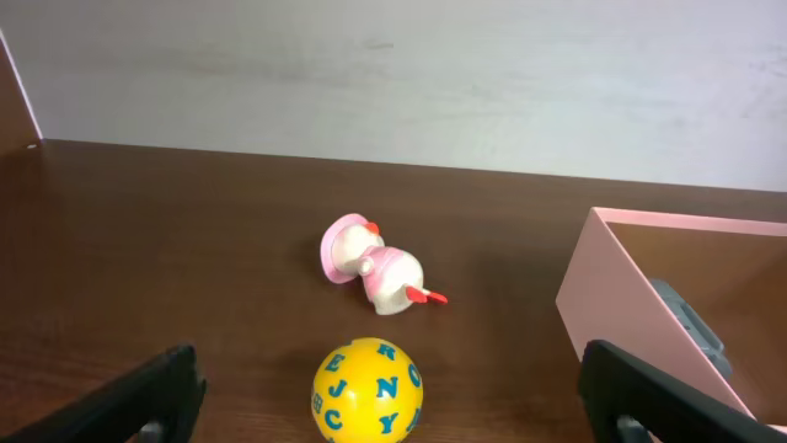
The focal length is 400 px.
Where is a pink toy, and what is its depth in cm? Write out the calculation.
Pixel: (357, 254)
Edge pixels: (327, 231), (411, 301)
Size in the image = sqrt((411 - 327)^2 + (301 - 231)^2) = 109 px
Physical size ≈ 9.9 cm
Depth = focal length * physical size / size in the image = 400 * 9.9 / 109 = 36.3 cm
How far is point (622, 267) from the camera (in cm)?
28.1
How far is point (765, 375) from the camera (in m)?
0.314
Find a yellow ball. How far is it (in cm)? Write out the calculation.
Pixel: (367, 389)
Edge pixels: (312, 390), (422, 390)
Size in the image = 422 - 312 = 110 px
Physical size ≈ 6.5 cm
Depth = focal length * physical size / size in the image = 400 * 6.5 / 110 = 23.6 cm
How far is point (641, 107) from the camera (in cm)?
57.5
